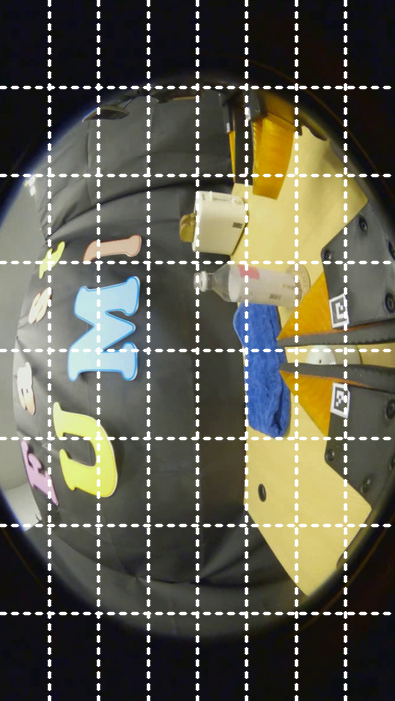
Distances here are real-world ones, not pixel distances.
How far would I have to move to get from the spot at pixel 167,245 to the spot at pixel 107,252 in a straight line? The spot at pixel 167,245 and the spot at pixel 107,252 sit about 0.310 m from each other.
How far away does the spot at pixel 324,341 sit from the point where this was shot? The distance between the lens and the spot at pixel 324,341 is 0.076 m.
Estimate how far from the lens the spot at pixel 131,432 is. Relative to the camera, the spot at pixel 131,432 sits at a depth of 0.541 m.
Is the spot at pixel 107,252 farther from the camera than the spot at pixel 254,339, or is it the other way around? Between the spot at pixel 254,339 and the spot at pixel 107,252, the one that lies farther from the camera is the spot at pixel 107,252.
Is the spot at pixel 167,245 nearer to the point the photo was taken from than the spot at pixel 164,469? no
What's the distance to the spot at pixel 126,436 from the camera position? The spot at pixel 126,436 is at a depth of 0.534 m.
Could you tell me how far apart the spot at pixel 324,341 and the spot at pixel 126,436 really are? Taking depth into account, the spot at pixel 324,341 and the spot at pixel 126,436 are 0.641 m apart.
